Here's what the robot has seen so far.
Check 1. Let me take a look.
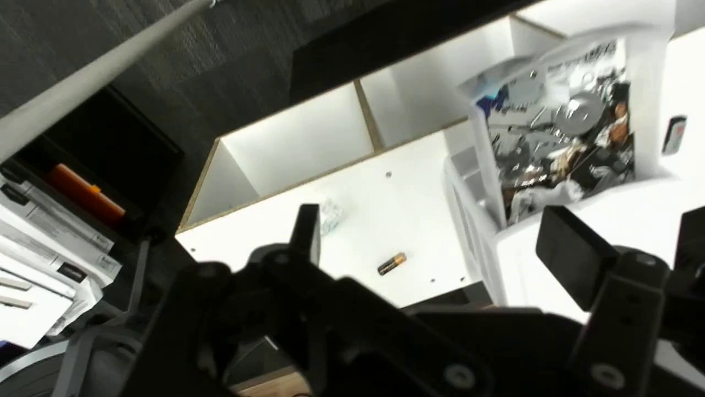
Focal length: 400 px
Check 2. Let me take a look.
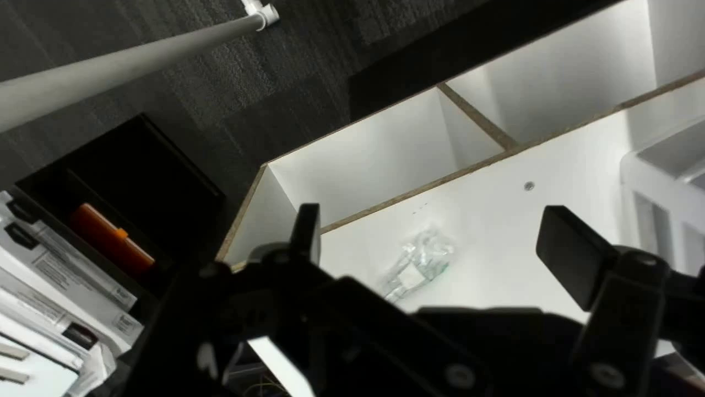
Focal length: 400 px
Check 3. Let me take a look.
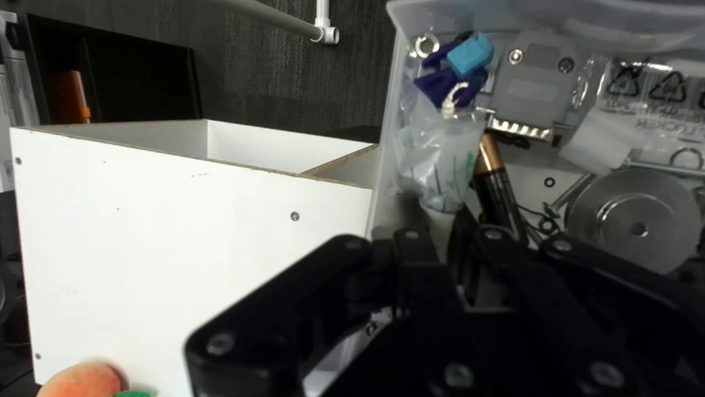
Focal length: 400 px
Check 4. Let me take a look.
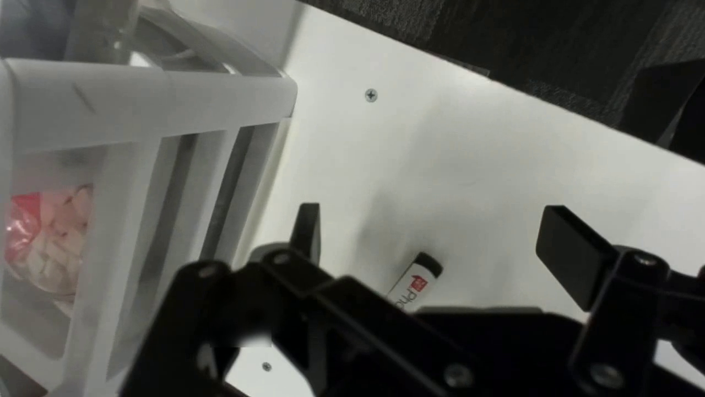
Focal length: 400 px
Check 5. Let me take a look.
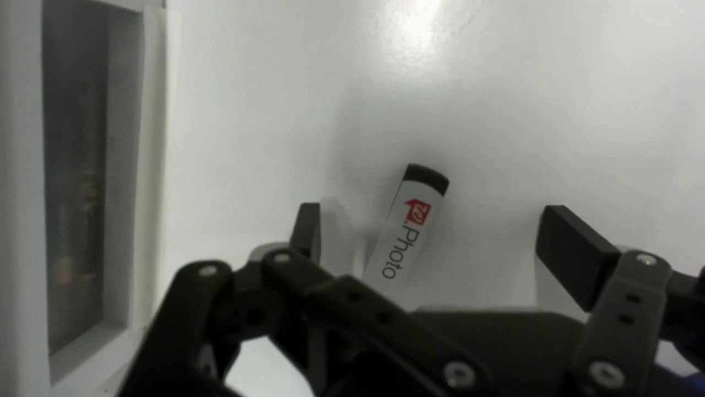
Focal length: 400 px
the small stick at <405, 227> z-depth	169 mm
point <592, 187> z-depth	162 mm
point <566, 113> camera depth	159 mm
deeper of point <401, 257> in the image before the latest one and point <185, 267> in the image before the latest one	point <401, 257> in the image before the latest one
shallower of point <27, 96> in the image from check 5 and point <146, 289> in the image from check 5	point <27, 96> in the image from check 5
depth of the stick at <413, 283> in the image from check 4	258 mm
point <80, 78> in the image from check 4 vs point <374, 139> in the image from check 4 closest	point <80, 78> in the image from check 4
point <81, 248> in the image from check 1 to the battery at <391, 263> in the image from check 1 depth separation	226 mm
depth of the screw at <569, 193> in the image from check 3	167 mm
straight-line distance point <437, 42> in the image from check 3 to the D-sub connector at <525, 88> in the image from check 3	38 mm
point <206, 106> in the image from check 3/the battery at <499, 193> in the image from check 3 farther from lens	point <206, 106> in the image from check 3
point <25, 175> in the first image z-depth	789 mm
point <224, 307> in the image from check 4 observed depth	100 mm
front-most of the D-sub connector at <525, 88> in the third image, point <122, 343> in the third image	the D-sub connector at <525, 88> in the third image
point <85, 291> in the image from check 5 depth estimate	197 mm
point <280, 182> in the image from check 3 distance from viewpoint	340 mm
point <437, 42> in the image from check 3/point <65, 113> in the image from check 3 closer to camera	point <437, 42> in the image from check 3
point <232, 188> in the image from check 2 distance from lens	1165 mm
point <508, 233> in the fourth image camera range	240 mm
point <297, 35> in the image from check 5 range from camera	172 mm
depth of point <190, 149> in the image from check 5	193 mm
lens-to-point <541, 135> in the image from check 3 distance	156 mm
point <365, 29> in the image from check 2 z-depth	999 mm
